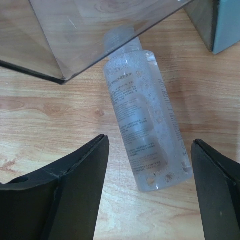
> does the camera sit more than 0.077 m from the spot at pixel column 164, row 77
Yes
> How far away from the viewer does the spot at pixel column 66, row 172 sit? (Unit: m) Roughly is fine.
Its depth is about 0.09 m.
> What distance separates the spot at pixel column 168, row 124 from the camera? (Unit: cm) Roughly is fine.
It's roughly 14 cm from the lens.
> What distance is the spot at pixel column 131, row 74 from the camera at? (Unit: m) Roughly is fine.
I'd say 0.15 m.
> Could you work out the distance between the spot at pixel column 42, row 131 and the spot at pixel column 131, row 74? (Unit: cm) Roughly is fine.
Looks like 11 cm.
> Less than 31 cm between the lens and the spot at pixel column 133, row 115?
Yes
